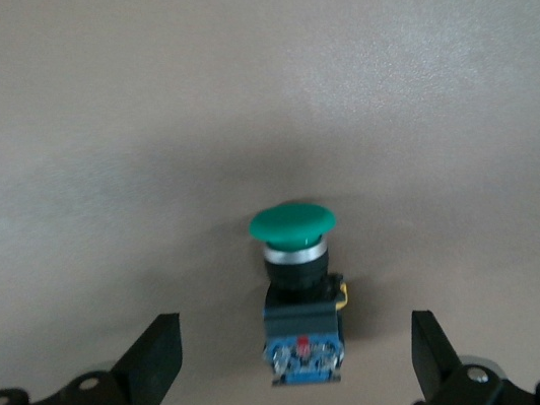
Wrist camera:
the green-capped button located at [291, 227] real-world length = 0.04 m.
